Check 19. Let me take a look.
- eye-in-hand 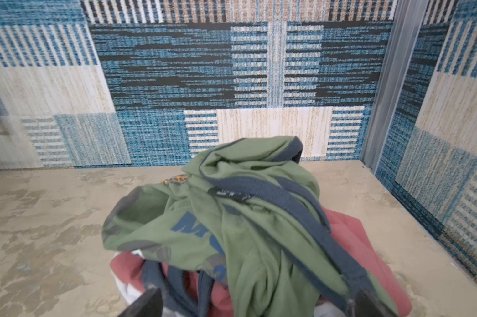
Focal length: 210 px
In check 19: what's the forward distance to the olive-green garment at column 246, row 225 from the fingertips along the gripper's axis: 0.080 m
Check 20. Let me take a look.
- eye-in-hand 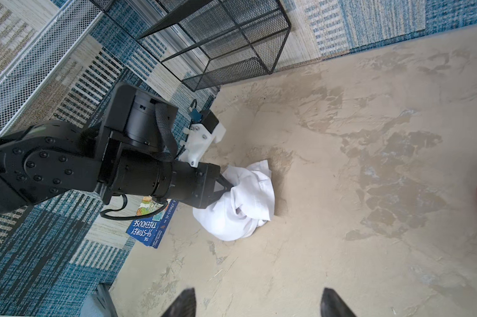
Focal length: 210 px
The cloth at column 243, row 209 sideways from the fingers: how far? Left: 0.021 m
